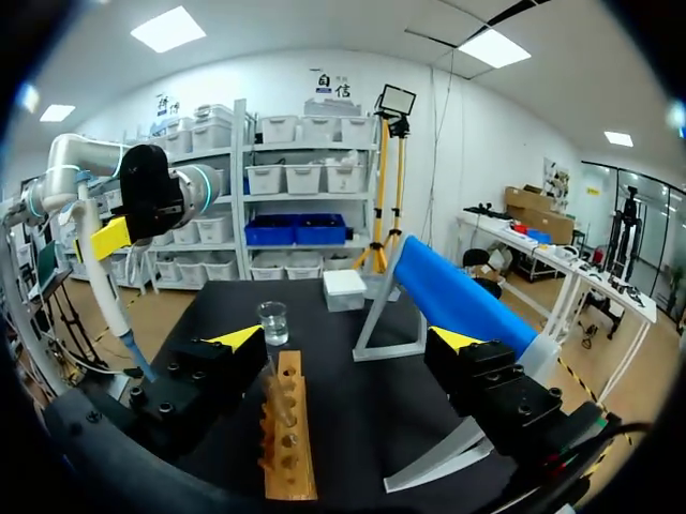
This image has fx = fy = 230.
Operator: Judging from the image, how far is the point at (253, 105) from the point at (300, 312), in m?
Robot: 2.28m
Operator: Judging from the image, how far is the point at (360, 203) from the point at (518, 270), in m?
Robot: 2.55m
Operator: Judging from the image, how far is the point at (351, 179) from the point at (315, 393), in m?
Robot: 1.62m
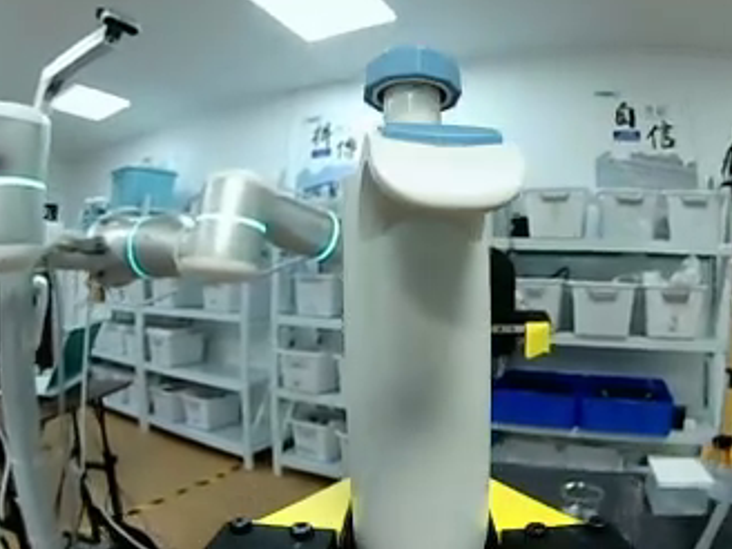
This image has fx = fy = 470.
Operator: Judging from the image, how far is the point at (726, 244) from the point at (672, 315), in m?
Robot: 0.42m
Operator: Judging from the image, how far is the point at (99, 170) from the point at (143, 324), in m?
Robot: 2.42m
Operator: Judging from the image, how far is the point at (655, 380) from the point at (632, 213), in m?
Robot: 0.94m
